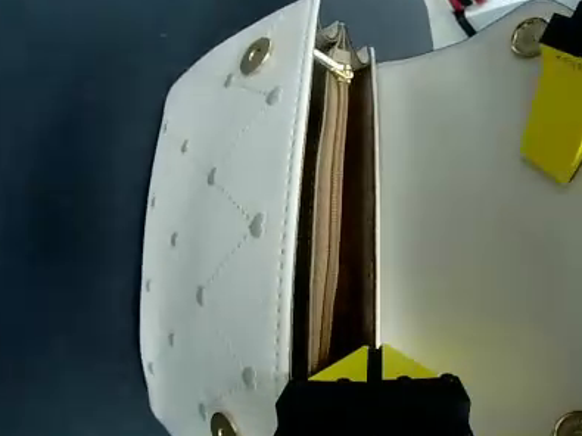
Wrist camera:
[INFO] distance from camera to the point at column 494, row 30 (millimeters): 93
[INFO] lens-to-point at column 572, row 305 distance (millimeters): 62
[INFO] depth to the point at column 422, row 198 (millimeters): 117
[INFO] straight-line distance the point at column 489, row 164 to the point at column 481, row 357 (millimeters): 71
